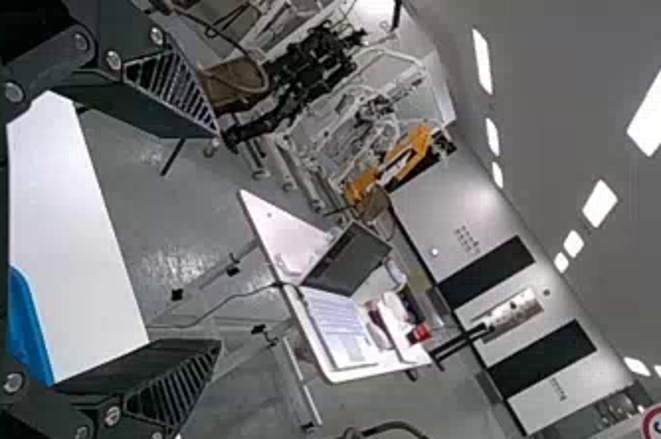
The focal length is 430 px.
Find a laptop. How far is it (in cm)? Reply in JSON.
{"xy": [355, 256], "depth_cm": 128.6}
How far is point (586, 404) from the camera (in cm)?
829.5
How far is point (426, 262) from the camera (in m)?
8.395
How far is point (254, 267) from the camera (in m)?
2.673
